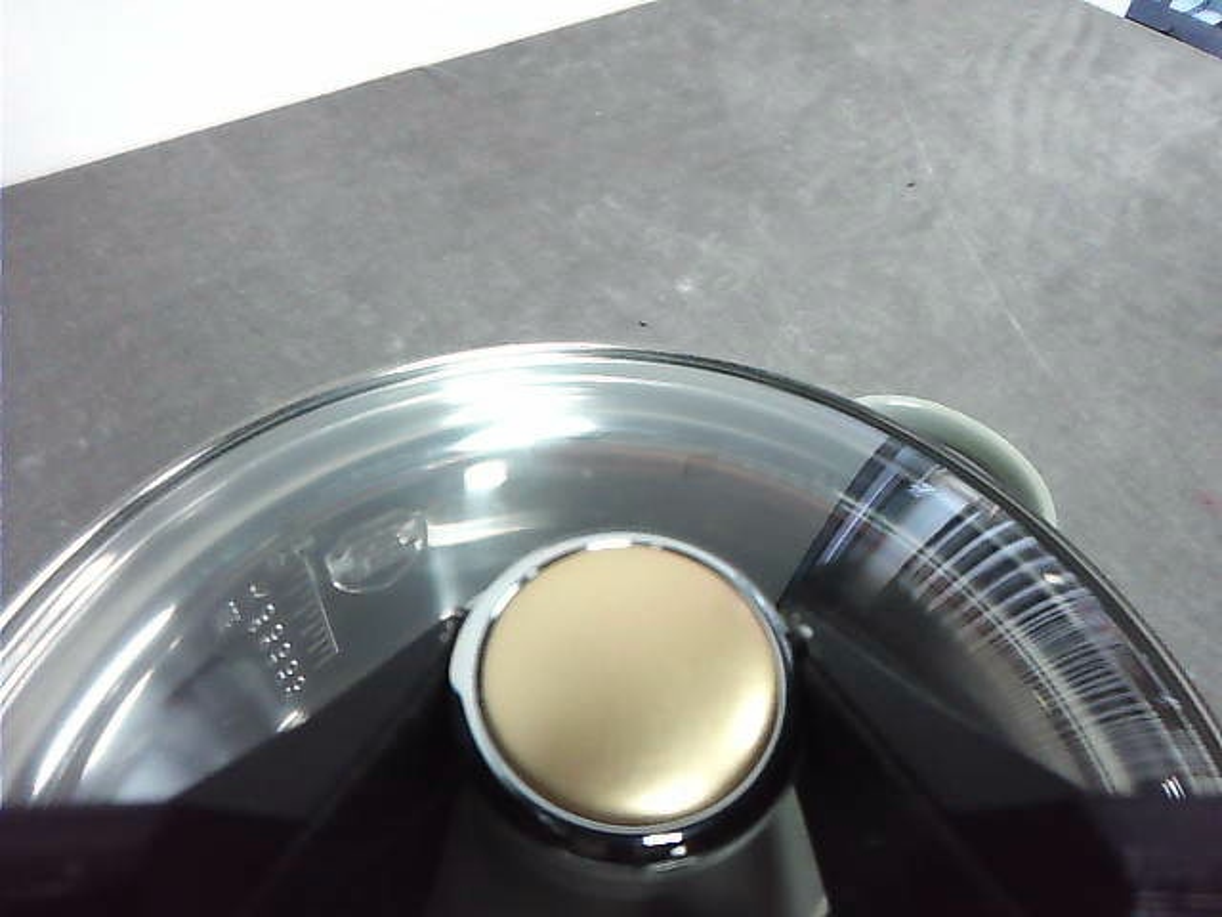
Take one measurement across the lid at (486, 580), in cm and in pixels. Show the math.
Real span ≈ 19.5 cm
Edges: (48, 569), (1115, 598)
Apparent span = √((1115 - 48)² + (598 - 569)²) = 1067 px
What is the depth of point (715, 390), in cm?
19.1
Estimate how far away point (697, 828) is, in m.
0.094
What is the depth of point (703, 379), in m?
0.193
